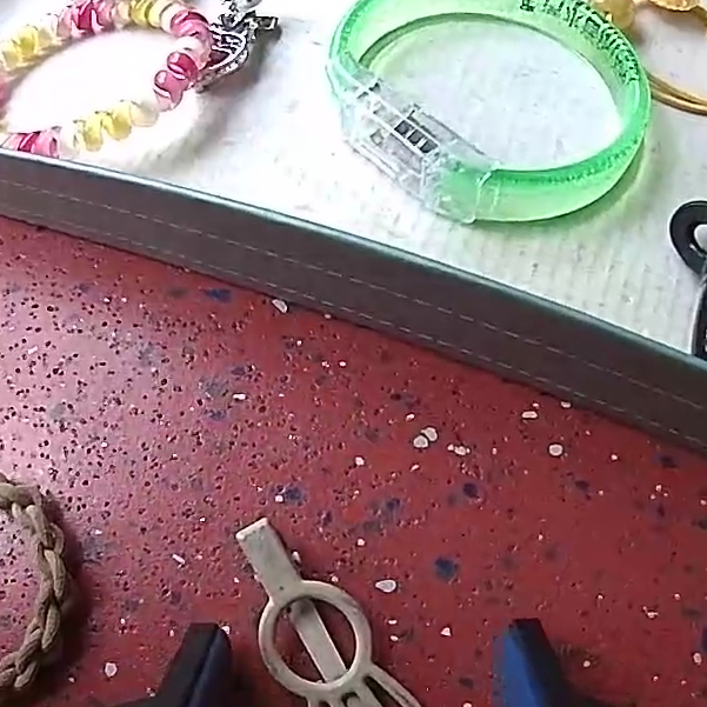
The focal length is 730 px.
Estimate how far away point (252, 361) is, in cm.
14.5
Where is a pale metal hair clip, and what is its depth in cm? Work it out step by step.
Position in the image: (339, 671)
Opposite edges: (282, 685), (374, 634)
Size in the image = √((374 - 282)² + (685 - 634)²) = 105 px
Physical size ≈ 1.9 cm
Depth = focal length × physical size / size in the image = 730 × 1.9 / 105 = 13.2 cm
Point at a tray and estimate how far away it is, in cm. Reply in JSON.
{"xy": [262, 259], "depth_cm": 12.8}
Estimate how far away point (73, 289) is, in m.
0.150
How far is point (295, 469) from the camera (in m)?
0.139
